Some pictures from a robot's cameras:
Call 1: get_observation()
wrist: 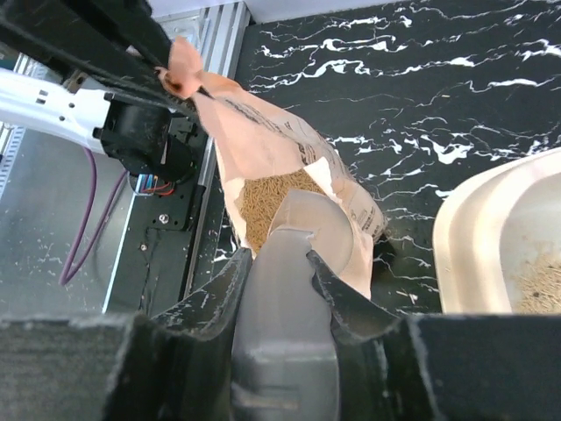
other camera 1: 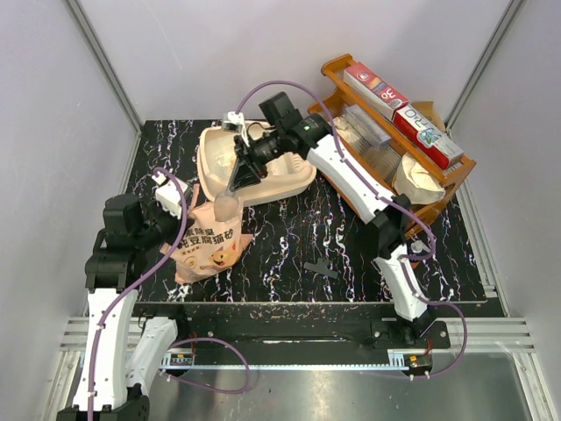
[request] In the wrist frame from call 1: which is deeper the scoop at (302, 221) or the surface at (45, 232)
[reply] surface at (45, 232)
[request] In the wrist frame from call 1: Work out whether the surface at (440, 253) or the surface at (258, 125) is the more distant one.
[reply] surface at (440, 253)
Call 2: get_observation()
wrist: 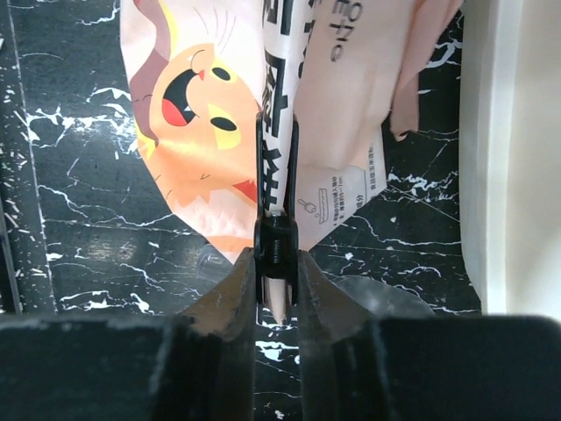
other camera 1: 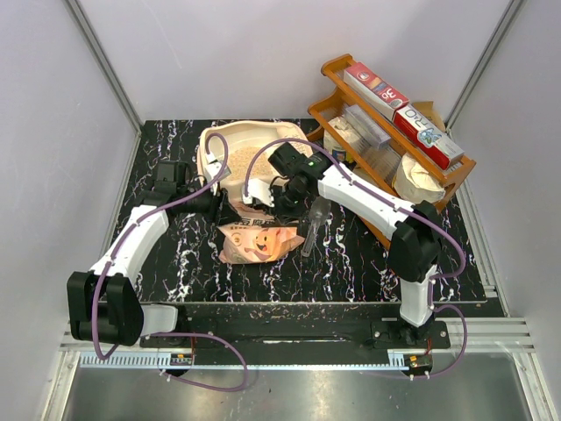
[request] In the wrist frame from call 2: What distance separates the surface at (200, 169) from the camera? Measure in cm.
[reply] 18.5
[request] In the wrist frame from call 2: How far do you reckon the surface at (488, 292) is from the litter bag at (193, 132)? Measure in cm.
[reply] 20.4
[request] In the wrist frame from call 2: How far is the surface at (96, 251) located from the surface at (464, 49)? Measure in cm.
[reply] 32.0
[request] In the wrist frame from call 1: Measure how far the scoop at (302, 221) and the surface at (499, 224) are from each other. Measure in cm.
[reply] 14.6
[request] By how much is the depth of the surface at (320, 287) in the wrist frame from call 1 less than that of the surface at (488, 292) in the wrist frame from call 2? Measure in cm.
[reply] 11.6
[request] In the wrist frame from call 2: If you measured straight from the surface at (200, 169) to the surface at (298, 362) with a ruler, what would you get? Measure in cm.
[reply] 23.6
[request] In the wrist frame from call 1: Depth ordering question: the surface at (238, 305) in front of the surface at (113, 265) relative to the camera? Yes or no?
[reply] yes
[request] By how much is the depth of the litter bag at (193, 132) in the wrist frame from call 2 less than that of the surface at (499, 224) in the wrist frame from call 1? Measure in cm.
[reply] 5.1
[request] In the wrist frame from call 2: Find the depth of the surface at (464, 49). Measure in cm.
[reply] 22.9
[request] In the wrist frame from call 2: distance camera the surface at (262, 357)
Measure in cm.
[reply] 33.4
